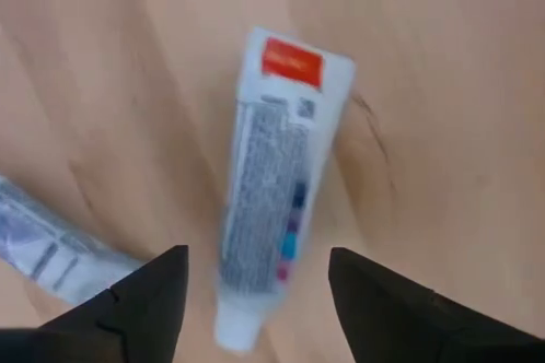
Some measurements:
In camera coordinates, the toothpaste tube has a depth of 10.5cm.
